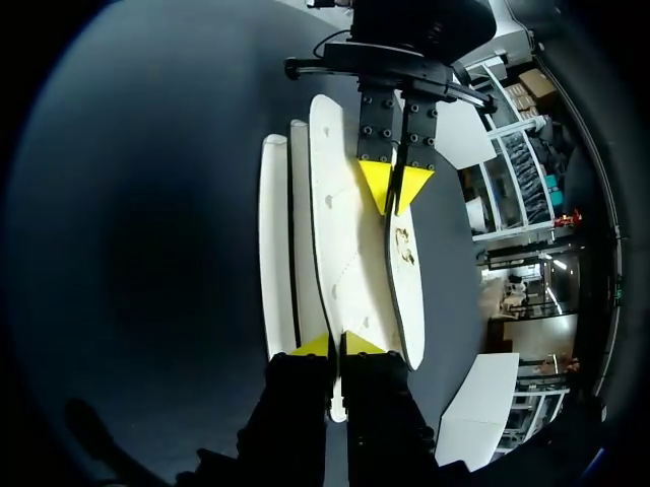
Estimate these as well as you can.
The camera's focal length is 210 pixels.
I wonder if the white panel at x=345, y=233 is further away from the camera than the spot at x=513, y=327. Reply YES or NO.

NO

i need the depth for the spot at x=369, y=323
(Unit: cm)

approx. 13 centimeters

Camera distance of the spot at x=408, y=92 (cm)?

approx. 11 centimeters

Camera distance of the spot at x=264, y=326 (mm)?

approx. 131 millimeters

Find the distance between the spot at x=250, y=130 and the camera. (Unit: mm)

approx. 142 millimeters

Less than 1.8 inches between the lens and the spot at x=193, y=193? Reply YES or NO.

NO

